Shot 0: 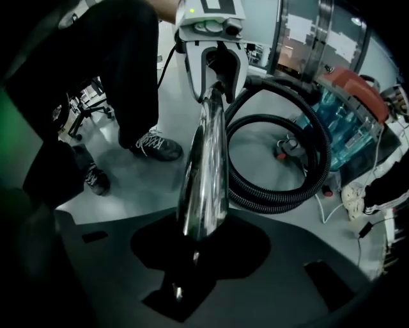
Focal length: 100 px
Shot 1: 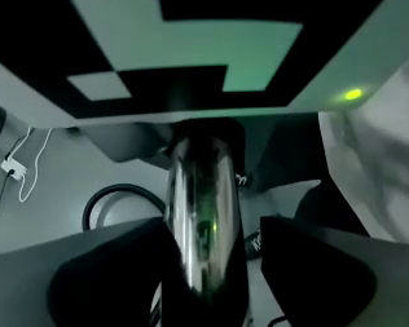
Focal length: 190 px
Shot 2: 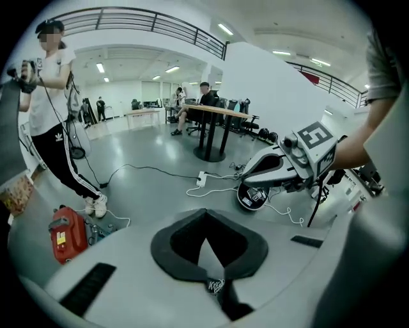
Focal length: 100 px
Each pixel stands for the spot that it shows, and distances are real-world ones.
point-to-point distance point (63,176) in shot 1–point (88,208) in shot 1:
0.331 m
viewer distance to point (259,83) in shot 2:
2.533 m
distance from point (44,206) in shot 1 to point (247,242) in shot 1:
1.069 m
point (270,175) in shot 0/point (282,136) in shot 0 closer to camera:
point (270,175) in shot 0
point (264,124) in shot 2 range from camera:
2.948 m
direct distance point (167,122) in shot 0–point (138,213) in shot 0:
0.454 m
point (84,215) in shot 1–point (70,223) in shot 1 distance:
0.161 m
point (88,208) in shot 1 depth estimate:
0.857 m
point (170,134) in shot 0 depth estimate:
0.454 m
